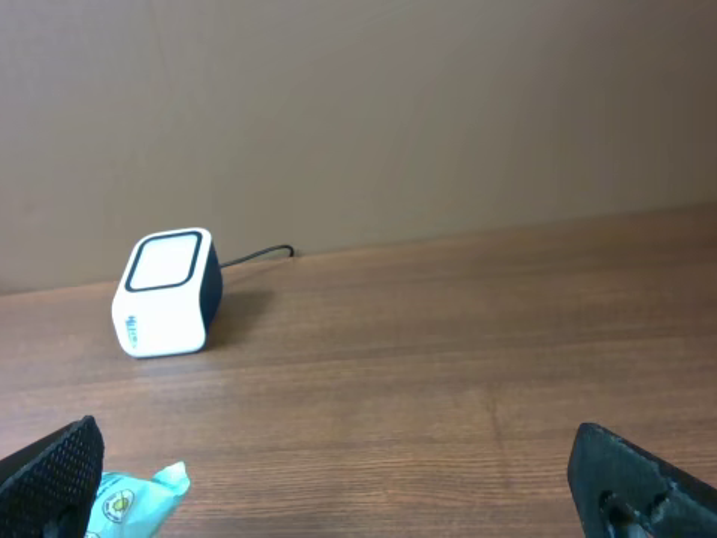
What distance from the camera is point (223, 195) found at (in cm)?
60.7

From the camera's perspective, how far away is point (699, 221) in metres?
0.563

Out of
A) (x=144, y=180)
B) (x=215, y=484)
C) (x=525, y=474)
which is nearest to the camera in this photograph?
(x=525, y=474)

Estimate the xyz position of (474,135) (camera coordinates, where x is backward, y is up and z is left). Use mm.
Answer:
(-570, 156, -134)

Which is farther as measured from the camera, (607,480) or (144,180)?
(144,180)

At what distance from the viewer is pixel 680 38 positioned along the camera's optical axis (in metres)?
0.523

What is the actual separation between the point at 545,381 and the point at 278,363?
22.1cm

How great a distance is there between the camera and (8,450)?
1.234 feet

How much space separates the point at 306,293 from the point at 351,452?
23.7 centimetres

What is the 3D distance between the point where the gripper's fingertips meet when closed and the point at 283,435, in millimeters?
276

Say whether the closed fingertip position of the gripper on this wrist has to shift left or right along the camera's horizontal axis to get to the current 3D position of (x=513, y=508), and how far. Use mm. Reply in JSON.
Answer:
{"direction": "right", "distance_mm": 92}

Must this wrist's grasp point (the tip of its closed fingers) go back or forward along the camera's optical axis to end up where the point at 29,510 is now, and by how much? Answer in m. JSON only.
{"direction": "back", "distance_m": 0.024}

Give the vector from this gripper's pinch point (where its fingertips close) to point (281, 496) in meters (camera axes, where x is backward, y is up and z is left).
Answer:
(-0.210, -0.110, 0.044)

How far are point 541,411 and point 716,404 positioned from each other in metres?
0.110

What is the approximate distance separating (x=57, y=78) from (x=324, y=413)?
498mm

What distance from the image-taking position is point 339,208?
0.613m

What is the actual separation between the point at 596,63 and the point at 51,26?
23.76 inches

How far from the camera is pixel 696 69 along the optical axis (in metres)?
0.536

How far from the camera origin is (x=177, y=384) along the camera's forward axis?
16.73 inches

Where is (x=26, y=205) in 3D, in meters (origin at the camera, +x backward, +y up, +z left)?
(-0.615, 0.084, 0.439)

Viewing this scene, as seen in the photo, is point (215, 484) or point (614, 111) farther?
point (614, 111)

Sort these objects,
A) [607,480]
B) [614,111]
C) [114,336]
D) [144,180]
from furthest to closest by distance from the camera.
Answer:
[144,180], [614,111], [114,336], [607,480]

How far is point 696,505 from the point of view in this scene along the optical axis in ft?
0.213

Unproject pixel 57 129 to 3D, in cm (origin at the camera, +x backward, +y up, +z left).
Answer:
(-57.1, 17.1, 36.8)

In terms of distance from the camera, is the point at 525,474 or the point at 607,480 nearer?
the point at 607,480

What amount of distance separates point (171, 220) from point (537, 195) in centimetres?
46.5

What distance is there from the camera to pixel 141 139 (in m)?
0.577
